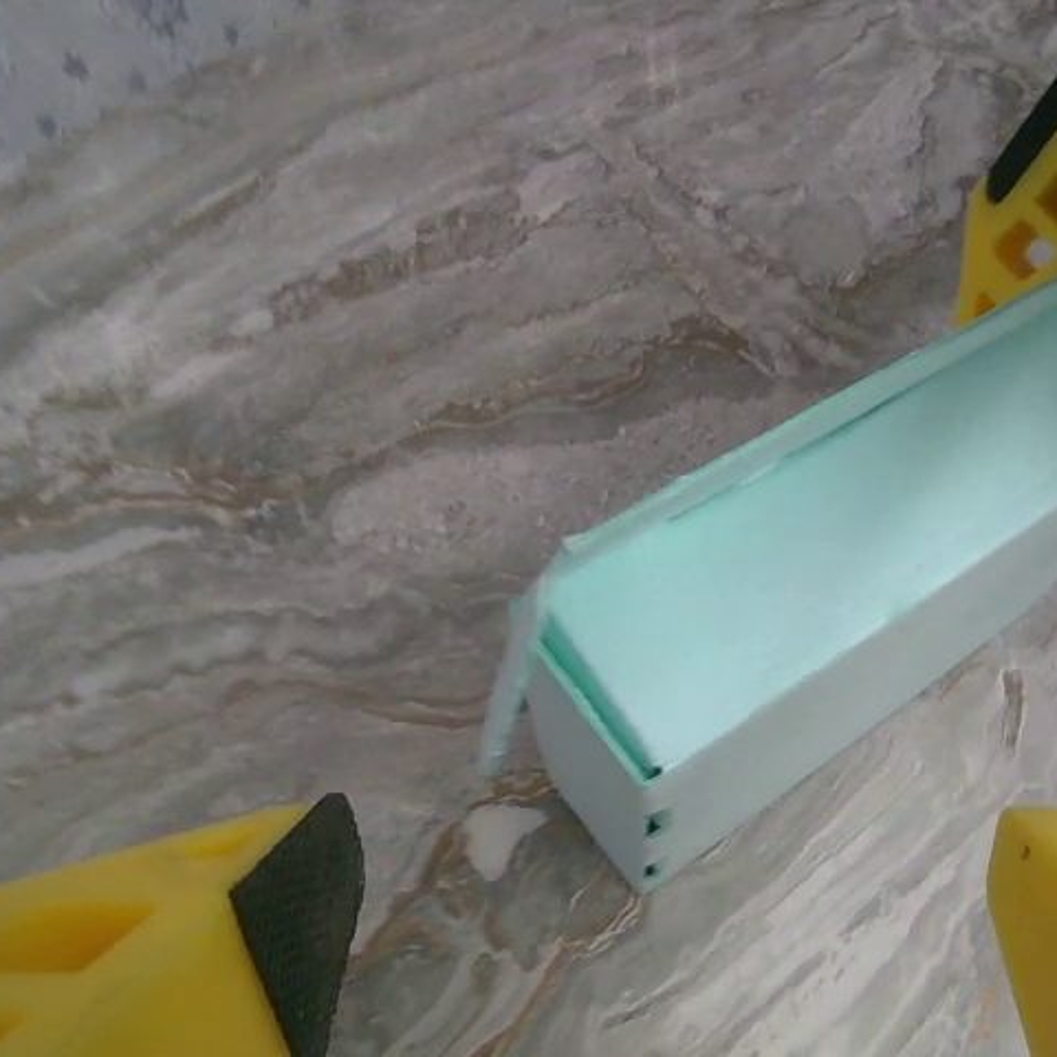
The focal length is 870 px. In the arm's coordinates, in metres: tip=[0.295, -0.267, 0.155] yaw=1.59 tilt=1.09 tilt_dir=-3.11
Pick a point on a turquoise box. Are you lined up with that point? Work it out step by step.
Turquoise box: pixel (820, 573)
Where the gripper would land if lowered straight down: (684, 1026)
Error right in the picture ≈ 0.027 m
Error up in the picture ≈ 0.057 m
Picture right, in the arm's axes = (cos(yaw), sin(yaw)) = (cos(1.59), sin(1.59)) = (-0.019, 1.000)
Picture up, in the arm's axes = (-sin(yaw), cos(yaw)) = (-1.000, -0.019)
Move = error right · picture right + error up · picture up = 0.027 · (-0.019, 1.000) + 0.057 · (-1.000, -0.019) = (-0.058, 0.026) m
New position = tip + move = (0.295, -0.267) + (-0.058, 0.026) = (0.237, -0.241) m
Length of the move = √((-0.058)² + 0.026²) = 0.064 m
Lined up (within 0.02 m)? 0.064 ≥ 0.02, so no
